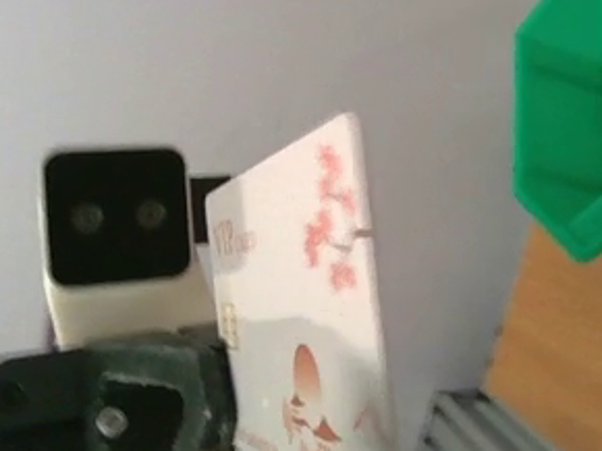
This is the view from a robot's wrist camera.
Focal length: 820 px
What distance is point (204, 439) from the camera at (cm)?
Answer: 16
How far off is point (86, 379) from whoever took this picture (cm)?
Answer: 22
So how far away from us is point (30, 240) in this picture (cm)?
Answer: 67
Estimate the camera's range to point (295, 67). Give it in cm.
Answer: 69
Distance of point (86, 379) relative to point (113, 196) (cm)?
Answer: 6
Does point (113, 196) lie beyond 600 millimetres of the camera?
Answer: No
